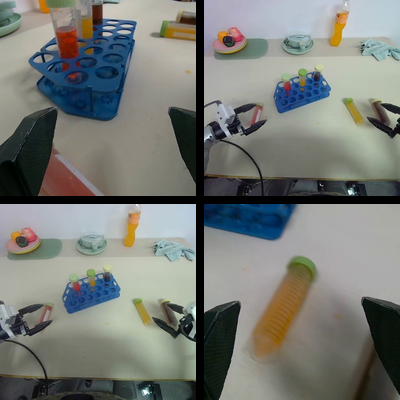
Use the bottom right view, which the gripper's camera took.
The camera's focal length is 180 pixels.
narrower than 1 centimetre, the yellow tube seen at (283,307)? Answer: no
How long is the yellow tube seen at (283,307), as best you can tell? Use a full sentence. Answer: The actual length of the yellow tube seen at (283,307) is close to 116 millimetres.
